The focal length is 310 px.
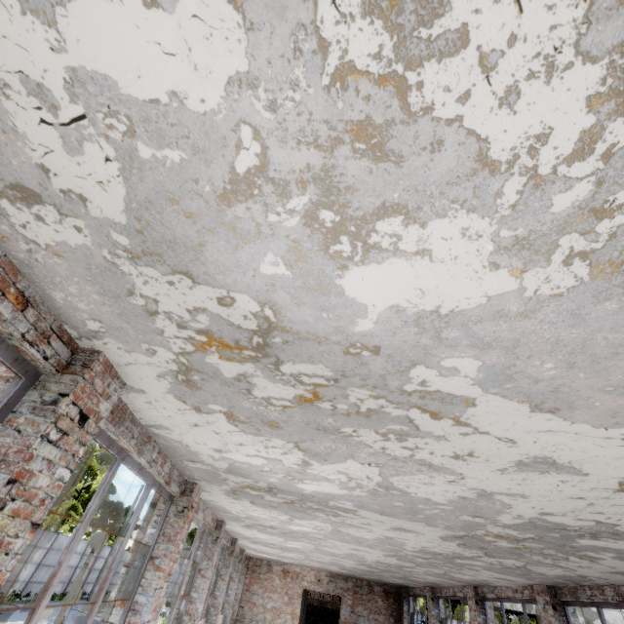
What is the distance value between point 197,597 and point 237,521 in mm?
1878

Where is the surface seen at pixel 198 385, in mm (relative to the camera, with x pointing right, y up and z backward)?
(-1064, -689, -2922)

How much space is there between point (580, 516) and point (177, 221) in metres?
5.73

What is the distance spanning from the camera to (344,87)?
106cm

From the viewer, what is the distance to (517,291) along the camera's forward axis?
158 centimetres

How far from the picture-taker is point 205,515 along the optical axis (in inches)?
310

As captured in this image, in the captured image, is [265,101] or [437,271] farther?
[437,271]

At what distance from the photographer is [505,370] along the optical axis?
6.75ft

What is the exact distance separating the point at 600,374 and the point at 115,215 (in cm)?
297

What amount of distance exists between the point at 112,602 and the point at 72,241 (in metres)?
6.08

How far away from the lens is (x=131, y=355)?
2.69 metres

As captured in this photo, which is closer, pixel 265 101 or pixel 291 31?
pixel 291 31

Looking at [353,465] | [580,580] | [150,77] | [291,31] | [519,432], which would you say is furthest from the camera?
[580,580]

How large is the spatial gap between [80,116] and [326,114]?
101 cm

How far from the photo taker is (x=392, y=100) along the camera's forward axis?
1.07 metres

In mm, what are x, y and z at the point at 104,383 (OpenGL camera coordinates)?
(-1869, -646, -2814)

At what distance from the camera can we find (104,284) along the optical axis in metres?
2.03

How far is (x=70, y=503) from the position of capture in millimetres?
29109

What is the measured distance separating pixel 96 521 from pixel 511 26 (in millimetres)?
54558

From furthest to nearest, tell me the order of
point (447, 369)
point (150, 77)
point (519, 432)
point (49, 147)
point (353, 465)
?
point (353, 465) → point (519, 432) → point (447, 369) → point (49, 147) → point (150, 77)

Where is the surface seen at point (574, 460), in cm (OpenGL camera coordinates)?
(243, -137, -288)

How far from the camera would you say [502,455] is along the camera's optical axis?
3.04 metres

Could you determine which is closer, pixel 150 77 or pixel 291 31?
pixel 291 31
